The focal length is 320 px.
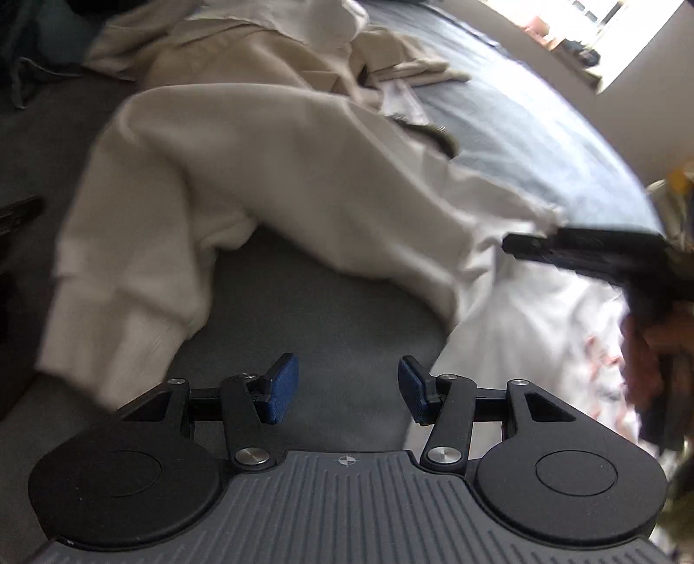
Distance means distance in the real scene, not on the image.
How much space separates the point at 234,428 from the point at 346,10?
0.302 m

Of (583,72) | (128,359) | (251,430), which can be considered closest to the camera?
(251,430)

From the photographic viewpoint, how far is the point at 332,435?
0.166 metres

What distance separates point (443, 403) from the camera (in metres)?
0.086

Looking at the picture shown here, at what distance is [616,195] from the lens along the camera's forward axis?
66.4 cm

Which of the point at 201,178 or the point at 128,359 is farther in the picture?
the point at 201,178

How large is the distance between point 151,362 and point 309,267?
0.366 ft

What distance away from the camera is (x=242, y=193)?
6.46 inches

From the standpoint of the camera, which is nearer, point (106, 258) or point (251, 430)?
point (251, 430)

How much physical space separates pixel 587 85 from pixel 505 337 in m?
1.971

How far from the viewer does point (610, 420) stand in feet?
0.840

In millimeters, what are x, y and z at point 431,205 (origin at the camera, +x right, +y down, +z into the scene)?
(52, -53, 205)

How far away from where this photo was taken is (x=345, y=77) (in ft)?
0.724

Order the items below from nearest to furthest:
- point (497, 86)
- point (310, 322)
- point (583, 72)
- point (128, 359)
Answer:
point (128, 359)
point (310, 322)
point (497, 86)
point (583, 72)

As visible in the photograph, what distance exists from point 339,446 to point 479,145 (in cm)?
38.1

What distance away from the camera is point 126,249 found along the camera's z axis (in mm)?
139

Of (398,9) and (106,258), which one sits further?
(398,9)

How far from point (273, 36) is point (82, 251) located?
177 mm

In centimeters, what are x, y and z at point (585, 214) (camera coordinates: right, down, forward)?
(40.5, -12.6, 44.8)

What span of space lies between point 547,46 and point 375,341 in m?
2.098

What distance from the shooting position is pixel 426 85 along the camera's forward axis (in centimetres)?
39.6

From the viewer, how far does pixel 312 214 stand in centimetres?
18.4

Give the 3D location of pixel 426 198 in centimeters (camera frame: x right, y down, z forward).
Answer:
(4.9, -5.7, 20.2)
